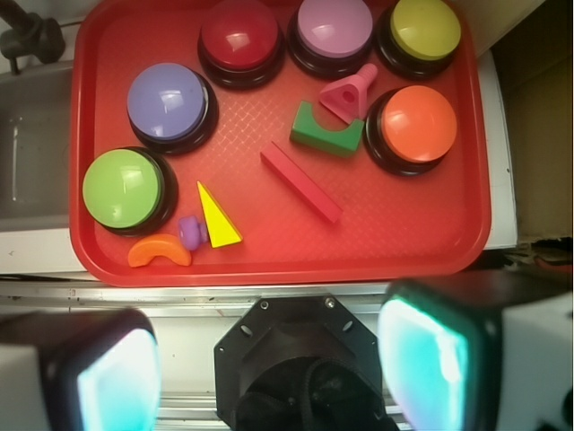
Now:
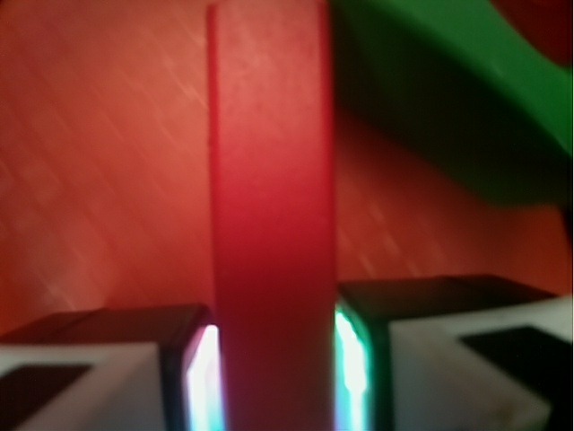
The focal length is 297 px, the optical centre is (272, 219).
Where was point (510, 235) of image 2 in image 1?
[355, 166]
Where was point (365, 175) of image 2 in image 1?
[316, 159]
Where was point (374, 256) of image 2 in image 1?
[321, 176]
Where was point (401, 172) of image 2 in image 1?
[324, 157]
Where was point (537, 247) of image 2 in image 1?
[364, 168]
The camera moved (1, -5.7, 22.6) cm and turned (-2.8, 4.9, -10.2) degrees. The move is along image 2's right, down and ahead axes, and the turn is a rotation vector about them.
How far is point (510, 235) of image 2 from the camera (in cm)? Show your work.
Same point in image 1: (355, 166)
Lens distortion: too large to triangulate
Depth by eye ≈ 6.5 cm
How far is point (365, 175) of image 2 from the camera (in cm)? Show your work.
Same point in image 1: (316, 159)
Lens distortion: small
Corrected for the turn = (316, 159) rotated by (2.8, -4.9, 10.2) degrees = (302, 151)
Disparity in x = 302 - 365 = -63 px
Pixels from centre = 302 - 272 = 30 px
Depth = (focal length * move right - pixels from centre * move ahead) / disparity = (297 * 1 - 30 * 22.6) / (-63) = (297 - 678) / (-63) = -381 / (-63) = 6.0 cm
